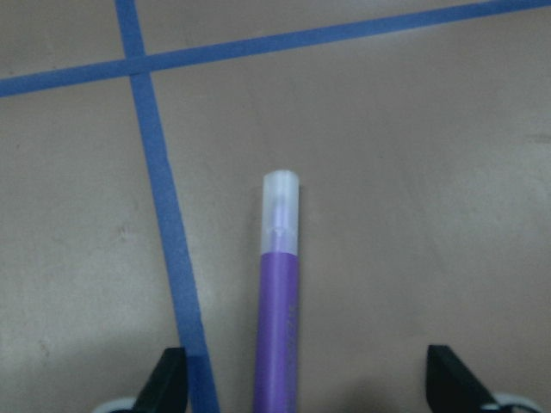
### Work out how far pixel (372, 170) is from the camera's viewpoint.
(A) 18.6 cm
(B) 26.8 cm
(A)

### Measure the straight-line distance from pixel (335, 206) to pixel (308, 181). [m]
0.017 m

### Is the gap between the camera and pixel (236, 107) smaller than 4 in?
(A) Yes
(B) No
(B)

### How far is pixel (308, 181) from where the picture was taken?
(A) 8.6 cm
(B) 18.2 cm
(B)

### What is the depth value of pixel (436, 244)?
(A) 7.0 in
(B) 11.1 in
(A)

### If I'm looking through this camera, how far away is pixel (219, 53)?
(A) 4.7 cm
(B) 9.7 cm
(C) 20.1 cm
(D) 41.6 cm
(C)

